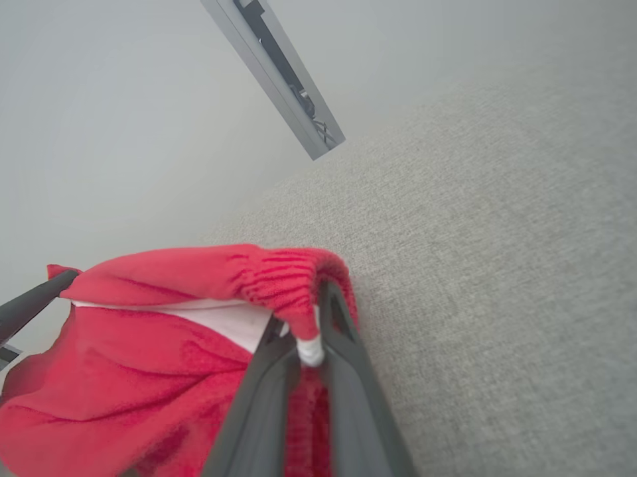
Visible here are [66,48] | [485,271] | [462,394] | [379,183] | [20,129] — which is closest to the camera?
[462,394]

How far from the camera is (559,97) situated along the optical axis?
0.166 m

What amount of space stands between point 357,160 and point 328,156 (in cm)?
4.8

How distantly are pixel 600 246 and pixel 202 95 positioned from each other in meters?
0.555

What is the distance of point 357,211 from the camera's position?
18.6 centimetres

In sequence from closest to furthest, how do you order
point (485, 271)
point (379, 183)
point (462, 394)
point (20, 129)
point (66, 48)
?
1. point (462, 394)
2. point (485, 271)
3. point (379, 183)
4. point (66, 48)
5. point (20, 129)

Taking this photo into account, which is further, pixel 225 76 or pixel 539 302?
pixel 225 76

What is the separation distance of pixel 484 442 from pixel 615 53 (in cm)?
20.3

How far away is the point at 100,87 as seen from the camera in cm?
50.6

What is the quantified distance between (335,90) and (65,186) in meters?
0.518

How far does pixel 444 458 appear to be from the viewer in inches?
3.17

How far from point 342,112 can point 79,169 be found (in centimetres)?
47.7

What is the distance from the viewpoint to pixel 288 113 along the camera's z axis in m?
0.559

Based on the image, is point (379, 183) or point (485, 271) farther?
point (379, 183)

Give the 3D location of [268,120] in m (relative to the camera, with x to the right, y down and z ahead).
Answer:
(-0.085, -0.197, 0.558)

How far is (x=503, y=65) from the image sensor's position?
227 mm

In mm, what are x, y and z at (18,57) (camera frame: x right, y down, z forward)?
(-447, -273, 472)

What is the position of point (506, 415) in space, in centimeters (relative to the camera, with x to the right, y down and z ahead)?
(4.8, 4.5, 8.1)

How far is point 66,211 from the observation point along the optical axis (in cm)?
61.7

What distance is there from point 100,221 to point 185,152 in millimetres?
241

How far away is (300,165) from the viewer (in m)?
0.608

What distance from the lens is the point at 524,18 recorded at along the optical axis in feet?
1.622

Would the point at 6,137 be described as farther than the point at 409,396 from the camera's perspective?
Yes
